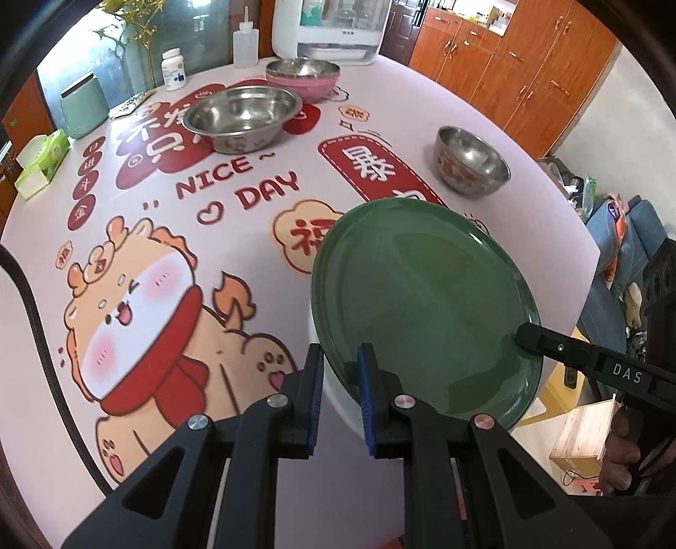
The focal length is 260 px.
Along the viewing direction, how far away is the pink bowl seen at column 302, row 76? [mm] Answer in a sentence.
Judging by eye, the pink bowl seen at column 302, row 76 is 281 millimeters from the camera.
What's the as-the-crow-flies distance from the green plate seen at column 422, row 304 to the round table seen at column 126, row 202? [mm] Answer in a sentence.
A straight line from the green plate seen at column 422, row 304 to the round table seen at column 126, row 202 would be 334 millimeters long.
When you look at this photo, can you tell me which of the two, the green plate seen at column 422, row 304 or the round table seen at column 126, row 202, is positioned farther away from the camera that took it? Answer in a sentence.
Between the round table seen at column 126, row 202 and the green plate seen at column 422, row 304, the one that lies farther from the camera is the round table.
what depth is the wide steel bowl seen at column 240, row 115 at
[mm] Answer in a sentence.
Seen from the camera, the wide steel bowl seen at column 240, row 115 lies at a depth of 294 millimeters.
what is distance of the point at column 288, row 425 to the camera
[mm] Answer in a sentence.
The point at column 288, row 425 sits 72 millimeters from the camera.
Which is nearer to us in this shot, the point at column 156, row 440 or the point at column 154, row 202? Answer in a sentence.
Measured from the camera, the closer of the point at column 156, row 440 and the point at column 154, row 202 is the point at column 156, row 440.
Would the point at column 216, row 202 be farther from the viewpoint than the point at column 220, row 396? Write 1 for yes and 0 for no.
1
